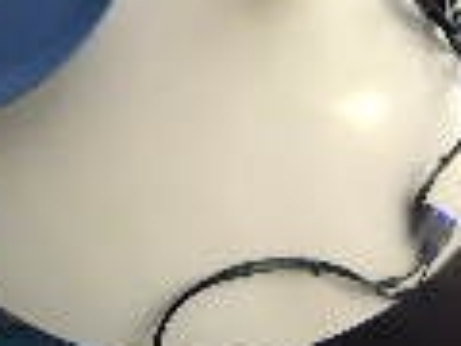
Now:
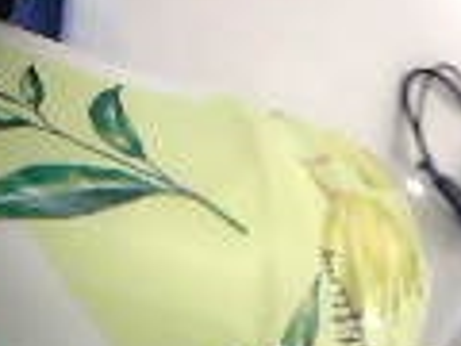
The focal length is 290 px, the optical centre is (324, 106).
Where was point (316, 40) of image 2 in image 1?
out of view
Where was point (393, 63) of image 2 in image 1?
out of view
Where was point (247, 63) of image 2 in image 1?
out of view
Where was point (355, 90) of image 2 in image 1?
out of view
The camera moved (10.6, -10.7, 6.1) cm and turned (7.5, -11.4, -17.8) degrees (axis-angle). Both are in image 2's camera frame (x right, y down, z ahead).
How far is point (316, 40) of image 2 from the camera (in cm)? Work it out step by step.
Same point in image 1: out of view, so can't triangulate
Estimated depth ≈ 19.2 cm
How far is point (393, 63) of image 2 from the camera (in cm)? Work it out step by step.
Same point in image 1: out of view, so can't triangulate
Estimated depth ≈ 21.6 cm
